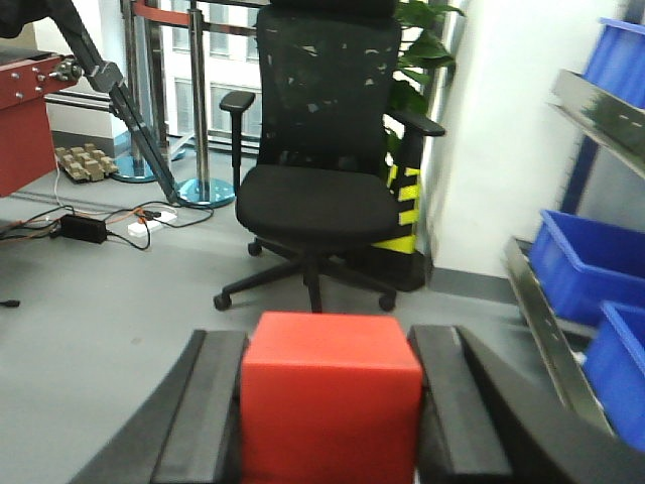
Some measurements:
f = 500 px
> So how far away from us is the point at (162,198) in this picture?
2433 millimetres
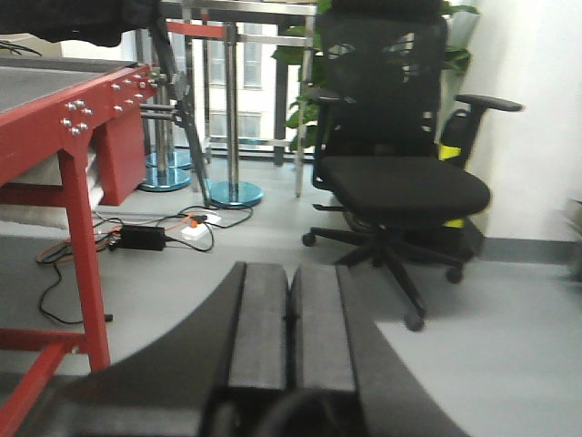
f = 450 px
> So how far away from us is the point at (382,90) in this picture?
1653 millimetres
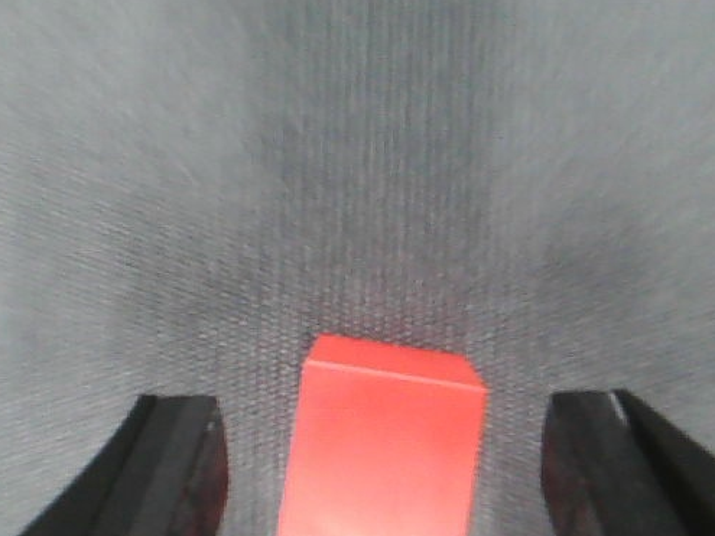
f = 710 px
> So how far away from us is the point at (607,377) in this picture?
148 millimetres
